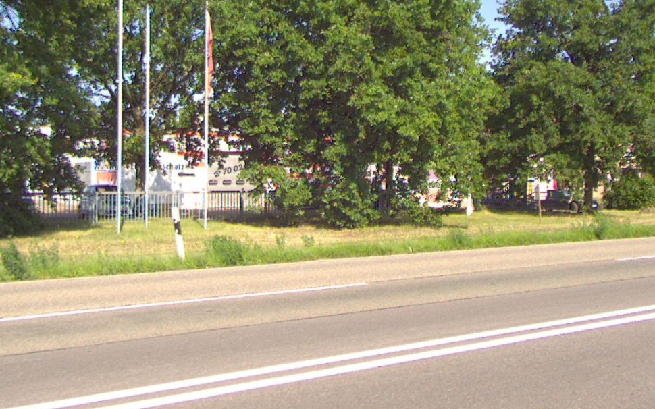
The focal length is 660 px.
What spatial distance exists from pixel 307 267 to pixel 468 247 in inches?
196

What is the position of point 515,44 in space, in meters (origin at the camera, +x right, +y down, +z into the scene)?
(9.57, -7.92, 34.83)

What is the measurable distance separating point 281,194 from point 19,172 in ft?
27.7

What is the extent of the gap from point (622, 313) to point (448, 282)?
8.03 feet

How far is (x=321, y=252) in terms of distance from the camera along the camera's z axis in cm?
1317

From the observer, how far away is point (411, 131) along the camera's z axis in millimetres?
20391

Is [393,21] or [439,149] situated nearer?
[393,21]

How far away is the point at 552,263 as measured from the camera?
11.3 m

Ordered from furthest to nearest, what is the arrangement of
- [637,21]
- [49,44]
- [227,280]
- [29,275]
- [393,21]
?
[637,21] > [393,21] > [49,44] > [29,275] > [227,280]

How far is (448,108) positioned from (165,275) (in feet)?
46.3

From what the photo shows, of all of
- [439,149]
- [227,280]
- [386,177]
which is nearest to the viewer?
[227,280]

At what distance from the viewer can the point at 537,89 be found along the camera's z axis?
30428 mm

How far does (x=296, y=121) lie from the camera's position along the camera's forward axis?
2224 cm

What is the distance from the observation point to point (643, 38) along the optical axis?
96.7 feet

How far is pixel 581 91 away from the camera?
2933 cm

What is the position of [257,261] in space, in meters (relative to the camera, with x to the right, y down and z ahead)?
(-1.24, 0.95, 11.58)

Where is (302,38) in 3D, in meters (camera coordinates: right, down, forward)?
(-0.80, -5.01, 20.61)

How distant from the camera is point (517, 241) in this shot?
1560 centimetres

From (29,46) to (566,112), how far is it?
22652 millimetres

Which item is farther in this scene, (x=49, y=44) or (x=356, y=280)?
(x=49, y=44)

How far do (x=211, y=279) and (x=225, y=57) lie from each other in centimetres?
1747

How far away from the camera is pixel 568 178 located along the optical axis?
30.5 metres
